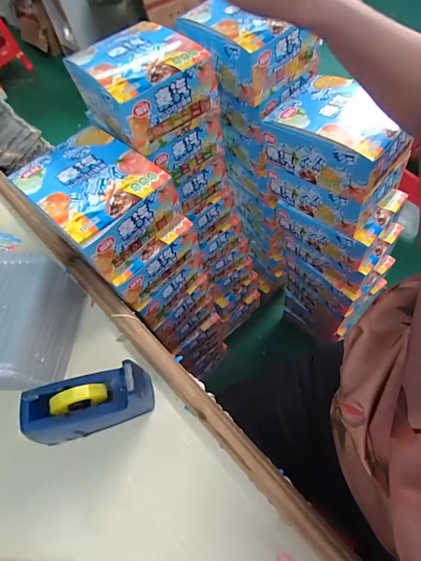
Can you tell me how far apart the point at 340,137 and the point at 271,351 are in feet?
2.491

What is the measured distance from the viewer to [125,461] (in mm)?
411

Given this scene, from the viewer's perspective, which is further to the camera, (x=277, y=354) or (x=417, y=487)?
(x=277, y=354)

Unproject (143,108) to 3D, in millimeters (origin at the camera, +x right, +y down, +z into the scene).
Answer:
(-89, -233, 420)

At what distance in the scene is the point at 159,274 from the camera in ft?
1.699

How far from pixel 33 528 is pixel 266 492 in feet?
0.863

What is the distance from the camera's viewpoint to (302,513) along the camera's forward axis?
0.355 metres

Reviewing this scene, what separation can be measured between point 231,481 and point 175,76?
51.9 cm

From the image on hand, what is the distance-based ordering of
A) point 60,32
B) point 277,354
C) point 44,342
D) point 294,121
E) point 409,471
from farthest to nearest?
point 60,32
point 277,354
point 294,121
point 44,342
point 409,471

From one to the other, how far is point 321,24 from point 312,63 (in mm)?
317

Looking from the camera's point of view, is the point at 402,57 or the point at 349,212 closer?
the point at 402,57

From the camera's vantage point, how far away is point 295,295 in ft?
3.179

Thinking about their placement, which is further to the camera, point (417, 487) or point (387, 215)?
point (387, 215)

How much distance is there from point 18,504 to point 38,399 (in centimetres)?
13.0

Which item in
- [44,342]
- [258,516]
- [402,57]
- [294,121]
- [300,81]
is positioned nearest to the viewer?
[402,57]

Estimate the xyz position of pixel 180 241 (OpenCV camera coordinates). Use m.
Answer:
(-0.048, -0.063, 0.507)

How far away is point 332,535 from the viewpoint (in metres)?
0.346

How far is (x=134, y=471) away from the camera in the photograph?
404mm

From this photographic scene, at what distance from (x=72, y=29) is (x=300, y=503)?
2558 millimetres

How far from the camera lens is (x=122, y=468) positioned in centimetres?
40.7

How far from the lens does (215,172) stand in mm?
593

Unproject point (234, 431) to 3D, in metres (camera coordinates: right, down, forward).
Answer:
(0.030, 0.184, 0.401)

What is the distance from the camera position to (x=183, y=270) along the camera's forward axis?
0.577 metres
